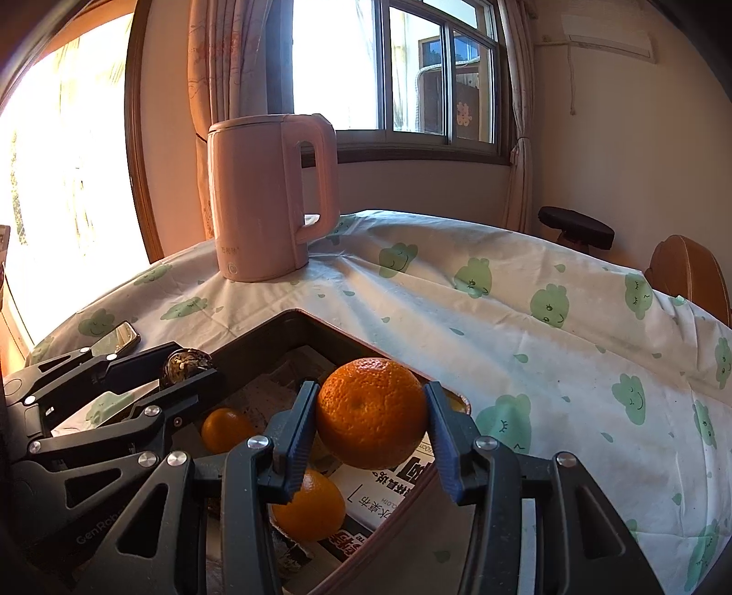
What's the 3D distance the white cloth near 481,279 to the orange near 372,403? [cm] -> About 24 centimeters
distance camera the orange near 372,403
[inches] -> About 4 inches
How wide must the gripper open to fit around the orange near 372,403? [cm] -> About 4 centimeters
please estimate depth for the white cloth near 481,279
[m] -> About 0.29 meters
